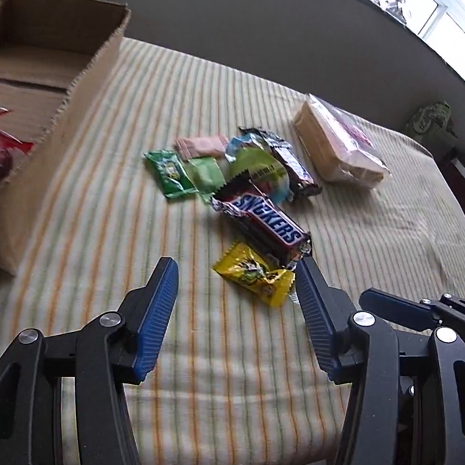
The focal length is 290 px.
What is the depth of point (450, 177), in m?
0.779
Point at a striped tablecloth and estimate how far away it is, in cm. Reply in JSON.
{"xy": [92, 206], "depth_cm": 16.4}
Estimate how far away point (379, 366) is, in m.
0.055
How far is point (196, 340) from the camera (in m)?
0.140
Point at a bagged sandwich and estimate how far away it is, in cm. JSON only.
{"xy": [341, 145], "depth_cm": 27.2}
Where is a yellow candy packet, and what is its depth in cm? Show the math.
Pixel: (254, 274)
Opposite edges: (223, 253), (289, 293)
Apparent size = √((289 − 223)² + (293 − 253)²) = 77 px
Physical size ≈ 4.9 cm
Distance from the camera = focal length × physical size ÷ apparent size = 290 × 4.9 ÷ 77 = 18.5 cm
